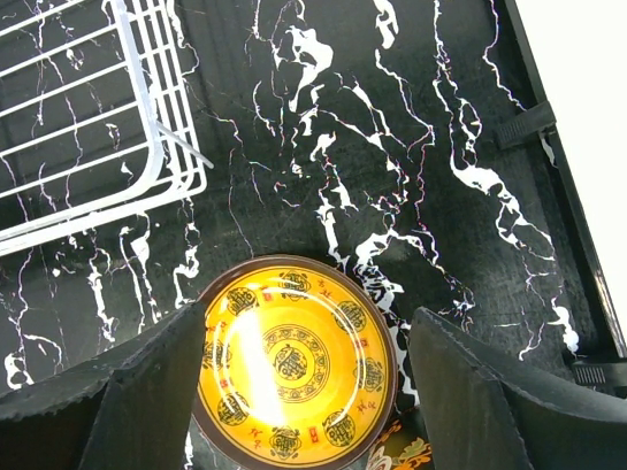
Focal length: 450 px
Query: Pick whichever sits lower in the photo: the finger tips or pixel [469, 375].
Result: Pixel [469, 375].
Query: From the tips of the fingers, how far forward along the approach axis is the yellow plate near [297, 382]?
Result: 55 mm.
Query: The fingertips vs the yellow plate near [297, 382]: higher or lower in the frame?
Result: Higher.
